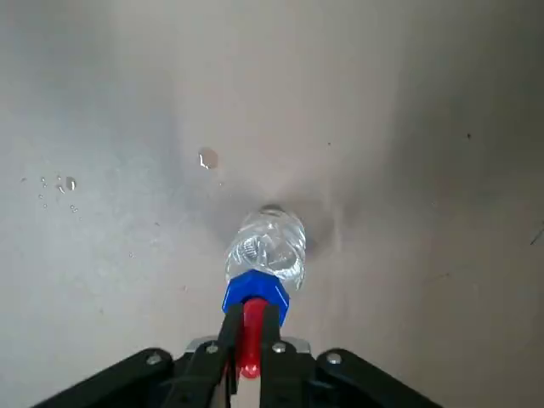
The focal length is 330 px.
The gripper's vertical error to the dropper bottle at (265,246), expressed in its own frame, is 0.021 m up.
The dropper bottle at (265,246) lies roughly 0.063 m from the fingertips.
